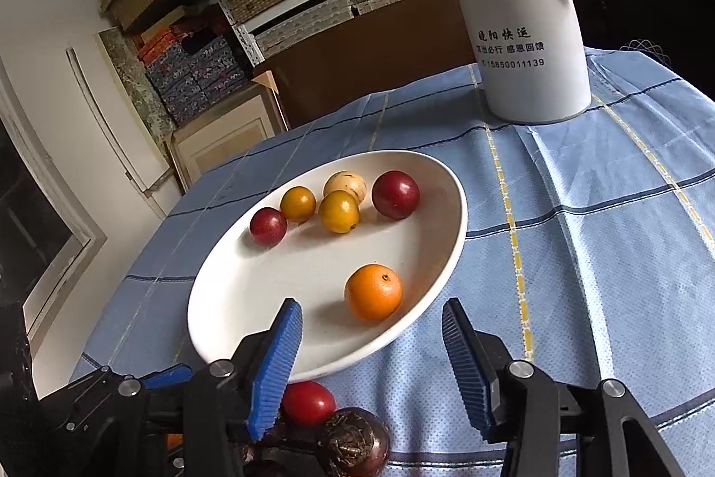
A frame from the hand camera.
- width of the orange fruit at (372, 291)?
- 3.6 centimeters.
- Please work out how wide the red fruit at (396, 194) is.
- 4.0 centimeters.
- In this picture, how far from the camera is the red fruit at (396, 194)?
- 26.9 centimeters.
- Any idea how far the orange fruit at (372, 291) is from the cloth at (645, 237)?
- 19.4 centimeters.
